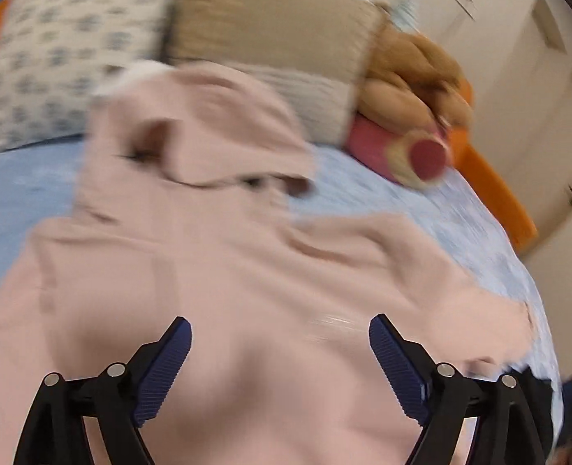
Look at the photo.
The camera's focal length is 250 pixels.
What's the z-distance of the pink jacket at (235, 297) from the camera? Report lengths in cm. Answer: Seen from the camera, the pink jacket at (235, 297) lies at a depth of 21.0 cm.
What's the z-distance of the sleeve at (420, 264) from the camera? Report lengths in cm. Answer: Seen from the camera, the sleeve at (420, 264) lies at a depth of 23.7 cm.
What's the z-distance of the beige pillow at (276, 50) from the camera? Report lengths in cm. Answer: Seen from the camera, the beige pillow at (276, 50) lies at a depth of 31.4 cm.
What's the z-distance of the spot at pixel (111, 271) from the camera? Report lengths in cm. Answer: Seen from the camera, the spot at pixel (111, 271) lies at a depth of 17.4 cm.
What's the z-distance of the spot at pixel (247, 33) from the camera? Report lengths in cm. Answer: Seen from the camera, the spot at pixel (247, 33) lies at a depth of 28.6 cm.
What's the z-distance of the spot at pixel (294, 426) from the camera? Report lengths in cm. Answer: Seen from the camera, the spot at pixel (294, 426) lies at a depth of 15.0 cm.
